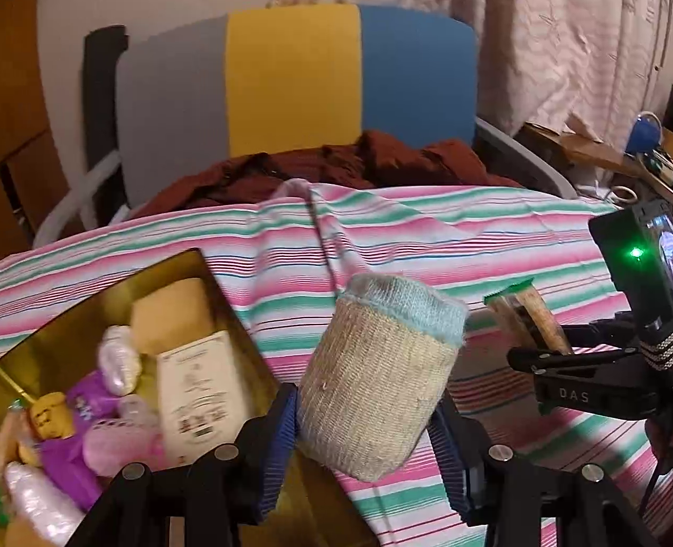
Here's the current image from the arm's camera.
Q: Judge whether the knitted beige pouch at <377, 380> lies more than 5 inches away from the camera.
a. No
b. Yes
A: a
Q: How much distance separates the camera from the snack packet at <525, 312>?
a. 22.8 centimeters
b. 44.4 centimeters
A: a
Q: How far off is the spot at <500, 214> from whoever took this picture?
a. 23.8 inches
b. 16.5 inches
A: b
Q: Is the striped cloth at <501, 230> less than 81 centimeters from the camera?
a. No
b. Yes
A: b
